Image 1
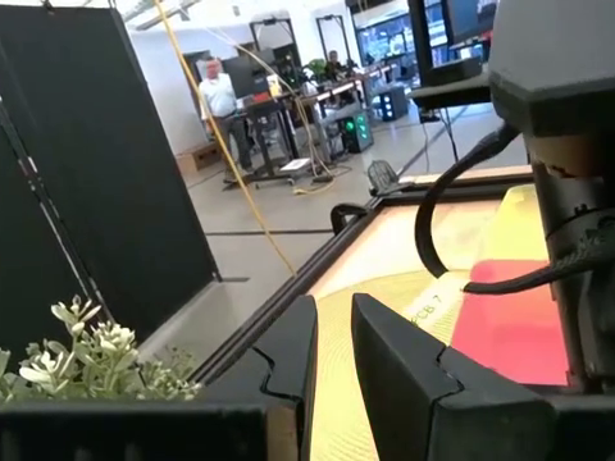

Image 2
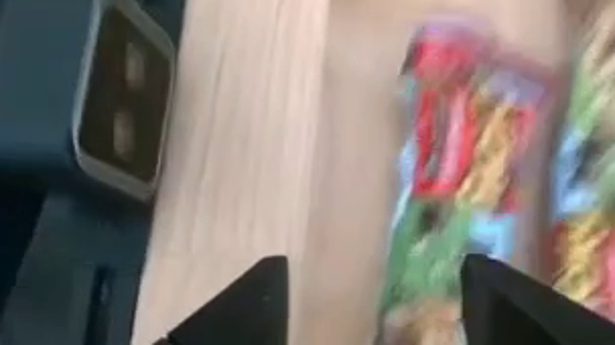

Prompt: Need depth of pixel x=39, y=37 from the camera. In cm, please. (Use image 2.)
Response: 14.7 cm from the camera.

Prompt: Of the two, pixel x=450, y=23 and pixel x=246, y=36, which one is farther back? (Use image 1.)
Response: Pixel x=246, y=36 is deeper.

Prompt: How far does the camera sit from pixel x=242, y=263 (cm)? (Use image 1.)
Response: The camera is 308.3 cm from pixel x=242, y=263.

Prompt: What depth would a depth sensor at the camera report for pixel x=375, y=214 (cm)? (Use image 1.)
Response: 78.8 cm from the camera.

